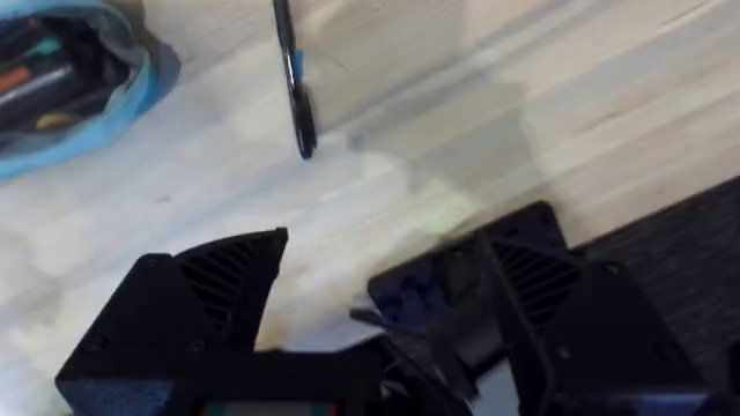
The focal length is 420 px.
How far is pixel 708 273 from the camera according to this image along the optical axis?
138.8cm

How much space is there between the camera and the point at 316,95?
360mm

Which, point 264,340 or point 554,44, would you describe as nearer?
point 554,44

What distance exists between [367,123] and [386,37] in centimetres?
7.3

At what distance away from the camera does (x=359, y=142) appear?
380 millimetres

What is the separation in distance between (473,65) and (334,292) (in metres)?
0.263

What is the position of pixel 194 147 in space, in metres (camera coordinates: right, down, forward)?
(-0.158, -0.048, 0.371)

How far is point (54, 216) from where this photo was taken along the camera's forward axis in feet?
1.276

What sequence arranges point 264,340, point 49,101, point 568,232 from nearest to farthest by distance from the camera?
1. point 49,101
2. point 568,232
3. point 264,340

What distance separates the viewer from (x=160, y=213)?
395 millimetres

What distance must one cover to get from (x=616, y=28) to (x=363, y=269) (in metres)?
0.316

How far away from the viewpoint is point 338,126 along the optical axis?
0.373 m

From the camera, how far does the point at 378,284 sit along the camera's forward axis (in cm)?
43.7

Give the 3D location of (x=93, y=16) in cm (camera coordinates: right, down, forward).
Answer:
(-18.7, -12.3, 28.1)

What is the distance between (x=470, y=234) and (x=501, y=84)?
0.487 feet

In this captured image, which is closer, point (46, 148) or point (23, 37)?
point (23, 37)

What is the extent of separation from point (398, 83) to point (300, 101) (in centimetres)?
8.5

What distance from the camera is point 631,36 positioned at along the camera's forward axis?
358mm

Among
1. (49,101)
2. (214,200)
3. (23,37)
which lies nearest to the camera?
(23,37)

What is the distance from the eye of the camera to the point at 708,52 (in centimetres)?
36.7

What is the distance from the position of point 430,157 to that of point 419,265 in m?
0.112

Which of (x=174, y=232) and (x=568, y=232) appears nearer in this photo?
(x=174, y=232)

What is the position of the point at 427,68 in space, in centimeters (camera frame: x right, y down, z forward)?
(4.4, -11.3, 35.7)
